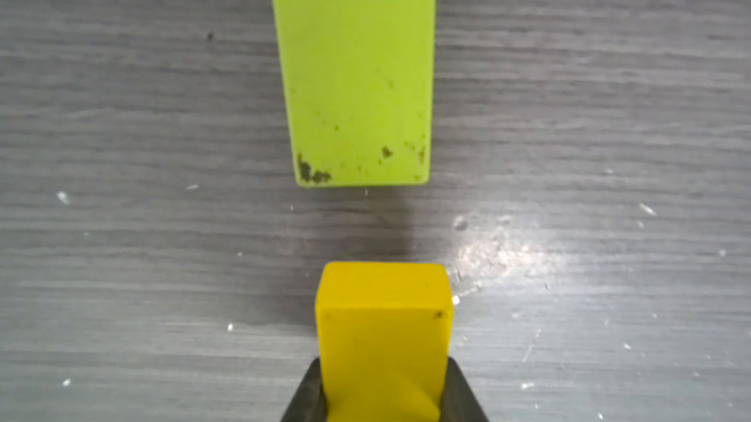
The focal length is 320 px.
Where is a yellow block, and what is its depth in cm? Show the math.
Location: (386, 402)
Edges: (321, 368), (445, 368)
Span in the image = 445 - 321 = 124 px
Real span ≈ 2.9 cm
Distance from the camera = focal length * real span / span in the image = 320 * 2.9 / 124 = 7.5 cm
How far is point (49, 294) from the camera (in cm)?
9.9
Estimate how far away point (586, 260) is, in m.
0.094
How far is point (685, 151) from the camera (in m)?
0.082
